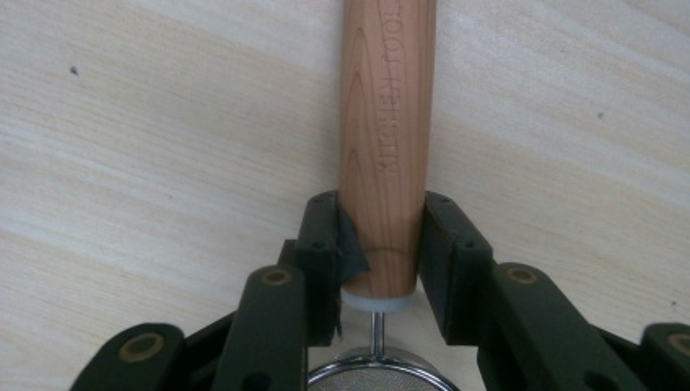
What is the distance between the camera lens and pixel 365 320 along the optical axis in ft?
0.423

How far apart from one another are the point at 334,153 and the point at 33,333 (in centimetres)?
14.3

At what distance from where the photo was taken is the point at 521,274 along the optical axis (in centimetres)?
7.2

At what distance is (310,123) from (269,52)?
2.6cm

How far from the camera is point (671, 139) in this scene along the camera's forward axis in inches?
4.77

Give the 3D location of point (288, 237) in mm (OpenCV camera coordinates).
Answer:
(-20, 15, 131)

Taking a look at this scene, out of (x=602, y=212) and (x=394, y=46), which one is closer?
(x=394, y=46)

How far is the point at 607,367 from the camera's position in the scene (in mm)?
49

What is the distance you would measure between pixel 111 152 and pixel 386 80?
10.0 centimetres

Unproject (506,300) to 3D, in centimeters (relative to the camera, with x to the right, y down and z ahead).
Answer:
(3.0, 1.9, 6.4)

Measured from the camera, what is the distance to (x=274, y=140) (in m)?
0.121

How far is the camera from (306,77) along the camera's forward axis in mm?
116

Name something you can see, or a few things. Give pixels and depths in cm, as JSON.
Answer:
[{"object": "round wooden handle", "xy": [386, 123], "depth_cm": 8.5}]

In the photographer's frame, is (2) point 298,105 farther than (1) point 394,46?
Yes

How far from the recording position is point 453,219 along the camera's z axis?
0.086 m

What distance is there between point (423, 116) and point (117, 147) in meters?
0.105

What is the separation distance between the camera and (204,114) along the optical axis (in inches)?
4.68
